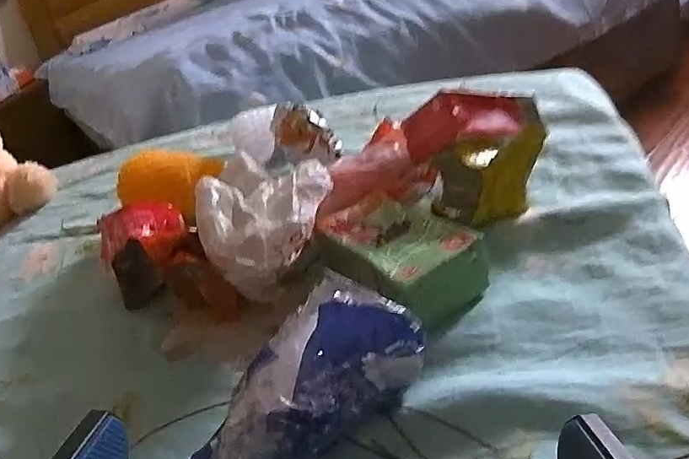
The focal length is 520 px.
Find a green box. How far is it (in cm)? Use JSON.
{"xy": [406, 261], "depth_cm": 23.7}
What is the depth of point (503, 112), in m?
0.304
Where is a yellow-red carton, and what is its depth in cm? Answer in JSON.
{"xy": [490, 155], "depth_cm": 26.9}
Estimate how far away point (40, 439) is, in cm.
23.9
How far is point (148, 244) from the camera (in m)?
0.275
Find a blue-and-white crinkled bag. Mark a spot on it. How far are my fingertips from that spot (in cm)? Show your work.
Where the fingertips would meet: at (344, 409), depth ~ 12.9 cm
Blue-and-white crinkled bag: at (313, 396), depth ~ 17.4 cm
Ahead = object depth - fingertip depth = 17.4 - 12.9 = 4.5 cm
Right of the fingertips ~ -1.0 cm
Down from the fingertips ~ 0.8 cm
Straight-line distance = sqrt(ahead**2 + right**2 + down**2) = sqrt(4.5**2 + (-1.0)**2 + 0.8**2) = 4.7 cm
